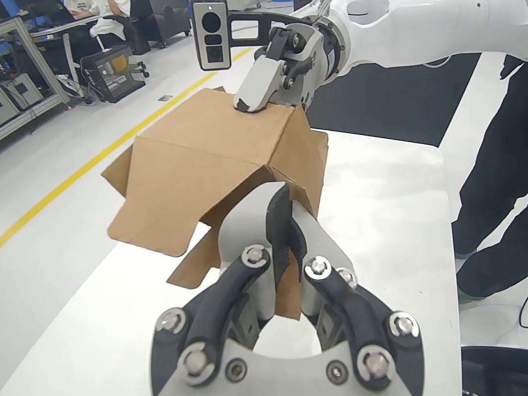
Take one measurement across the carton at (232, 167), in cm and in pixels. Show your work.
Actual span ≈ 15.6 cm
Opposite edges: (114, 239), (307, 123)
Apparent span = √((307 − 114)² + (239 − 123)²) = 225 px
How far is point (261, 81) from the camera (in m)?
0.174
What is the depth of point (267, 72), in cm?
17.5
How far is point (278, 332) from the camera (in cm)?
33.7
